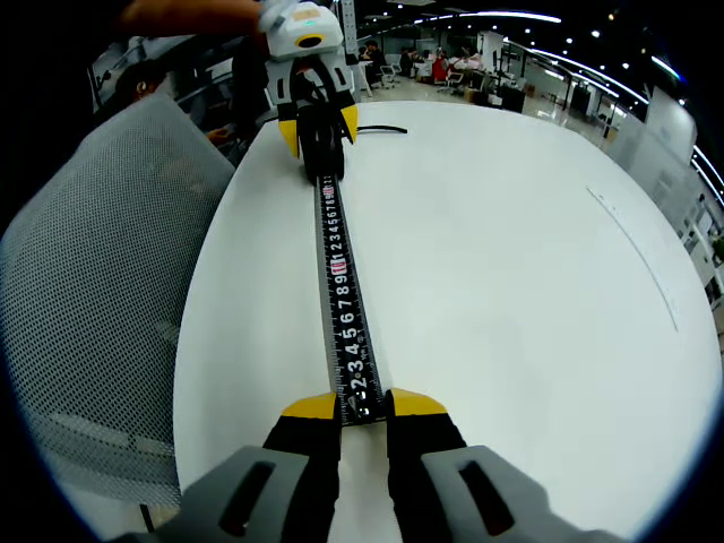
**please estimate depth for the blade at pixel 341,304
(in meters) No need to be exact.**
0.15 meters.

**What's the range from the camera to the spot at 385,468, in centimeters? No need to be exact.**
10 centimeters.

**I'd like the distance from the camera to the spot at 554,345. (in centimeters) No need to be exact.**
13 centimeters.

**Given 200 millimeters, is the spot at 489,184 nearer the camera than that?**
No.

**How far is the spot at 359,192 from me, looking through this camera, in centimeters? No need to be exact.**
24 centimeters.

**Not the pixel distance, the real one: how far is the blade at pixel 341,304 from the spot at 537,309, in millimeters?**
150 millimeters.

